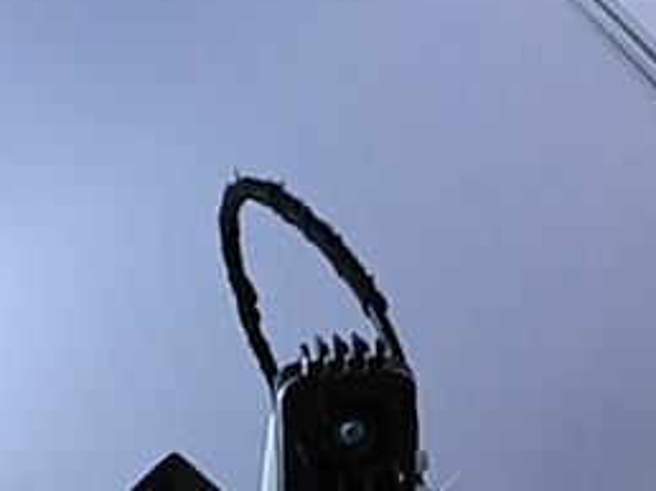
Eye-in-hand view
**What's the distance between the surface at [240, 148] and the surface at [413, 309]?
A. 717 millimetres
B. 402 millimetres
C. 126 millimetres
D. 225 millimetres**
D

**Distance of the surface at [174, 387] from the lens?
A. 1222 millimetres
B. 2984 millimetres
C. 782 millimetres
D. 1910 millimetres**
C

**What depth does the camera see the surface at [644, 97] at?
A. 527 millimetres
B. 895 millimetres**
B

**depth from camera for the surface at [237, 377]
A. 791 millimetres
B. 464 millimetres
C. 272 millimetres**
A

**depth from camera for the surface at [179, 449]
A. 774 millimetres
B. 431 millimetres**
A

